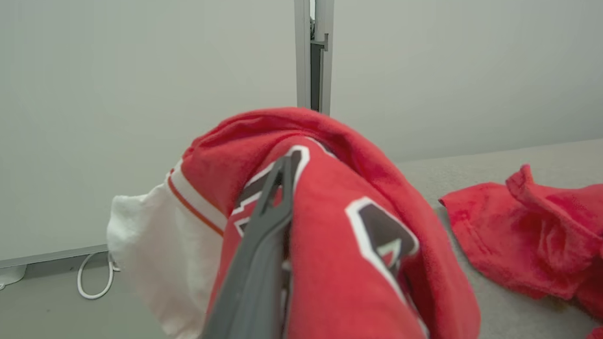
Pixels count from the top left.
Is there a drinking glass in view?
No, there isn't.
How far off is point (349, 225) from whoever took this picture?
Roughly 65 mm
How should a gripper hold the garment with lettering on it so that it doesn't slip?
Pinch a thick fold firmly
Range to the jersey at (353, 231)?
Roughly 64 mm
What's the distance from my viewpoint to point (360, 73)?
Roughly 672 mm
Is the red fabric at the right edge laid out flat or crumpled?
It is crumpled on the surface.
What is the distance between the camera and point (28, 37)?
Roughly 499 mm
